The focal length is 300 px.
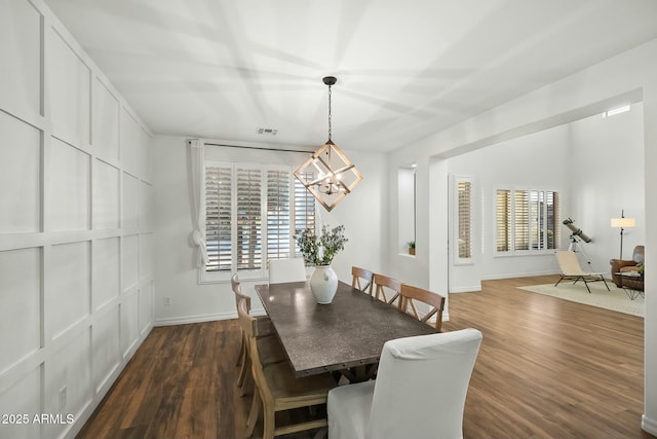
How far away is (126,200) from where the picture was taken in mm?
3197

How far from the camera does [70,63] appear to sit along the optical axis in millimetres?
2021

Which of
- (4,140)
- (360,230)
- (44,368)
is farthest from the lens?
(360,230)

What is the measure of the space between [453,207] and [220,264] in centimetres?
472

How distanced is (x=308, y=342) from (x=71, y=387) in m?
1.64

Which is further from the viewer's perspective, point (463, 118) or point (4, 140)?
point (463, 118)

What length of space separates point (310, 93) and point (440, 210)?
8.90ft

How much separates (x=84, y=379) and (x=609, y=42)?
4.43 m

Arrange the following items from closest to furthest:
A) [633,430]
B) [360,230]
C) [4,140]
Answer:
1. [4,140]
2. [633,430]
3. [360,230]

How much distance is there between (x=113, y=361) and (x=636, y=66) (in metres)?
4.83

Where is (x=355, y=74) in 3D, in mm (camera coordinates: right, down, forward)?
(232, -1236, 2590)

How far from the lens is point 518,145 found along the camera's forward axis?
7.59 meters

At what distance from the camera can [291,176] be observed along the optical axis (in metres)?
4.96

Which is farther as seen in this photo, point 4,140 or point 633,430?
point 633,430

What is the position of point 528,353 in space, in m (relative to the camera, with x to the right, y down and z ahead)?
(2.17, 1.45, 3.30)

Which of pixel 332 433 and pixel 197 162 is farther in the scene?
pixel 197 162

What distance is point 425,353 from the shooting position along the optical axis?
4.21 ft

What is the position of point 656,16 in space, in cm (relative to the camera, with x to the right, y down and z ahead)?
(202, -125, 187)

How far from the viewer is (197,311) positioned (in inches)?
176

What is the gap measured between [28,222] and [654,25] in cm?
390

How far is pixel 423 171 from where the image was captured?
460 centimetres

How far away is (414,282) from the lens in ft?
15.8

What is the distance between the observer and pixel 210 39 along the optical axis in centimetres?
208
